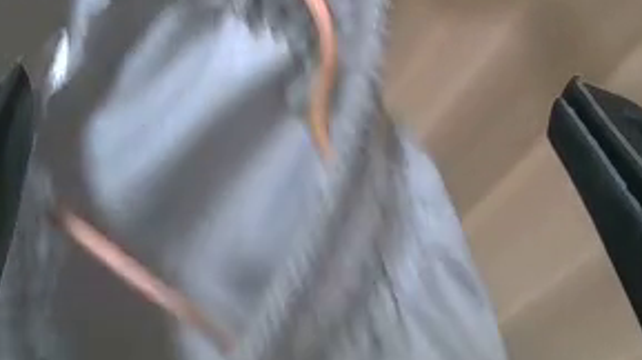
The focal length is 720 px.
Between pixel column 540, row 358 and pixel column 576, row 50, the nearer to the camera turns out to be pixel column 576, row 50.
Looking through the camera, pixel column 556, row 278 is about 0.772 meters away.
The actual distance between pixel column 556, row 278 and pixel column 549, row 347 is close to 0.093 meters.
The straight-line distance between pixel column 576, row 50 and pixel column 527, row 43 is 0.042 meters.
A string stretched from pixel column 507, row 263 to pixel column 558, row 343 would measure 0.100 meters.
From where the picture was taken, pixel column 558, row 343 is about 0.809 meters away.
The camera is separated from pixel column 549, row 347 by 0.820 meters.
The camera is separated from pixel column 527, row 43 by 0.671 meters.
